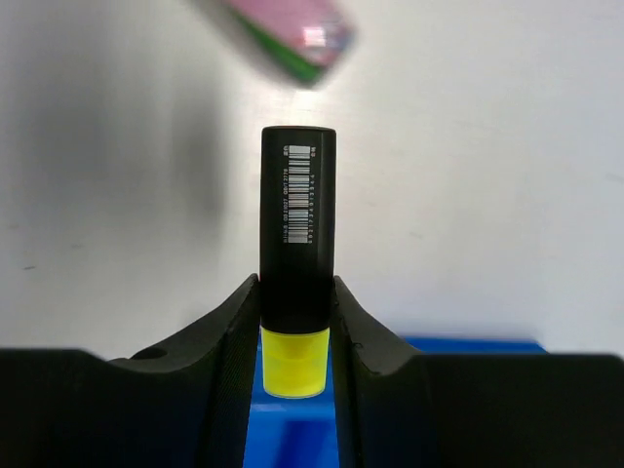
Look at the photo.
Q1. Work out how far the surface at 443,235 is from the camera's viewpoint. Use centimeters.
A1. 32.0

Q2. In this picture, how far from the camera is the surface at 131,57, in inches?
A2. 8.4

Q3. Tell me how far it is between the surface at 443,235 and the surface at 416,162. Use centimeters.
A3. 7.1

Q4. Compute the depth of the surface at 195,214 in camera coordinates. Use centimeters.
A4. 25.7

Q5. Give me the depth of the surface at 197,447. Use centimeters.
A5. 6.6

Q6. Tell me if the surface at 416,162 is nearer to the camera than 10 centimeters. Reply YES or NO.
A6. NO

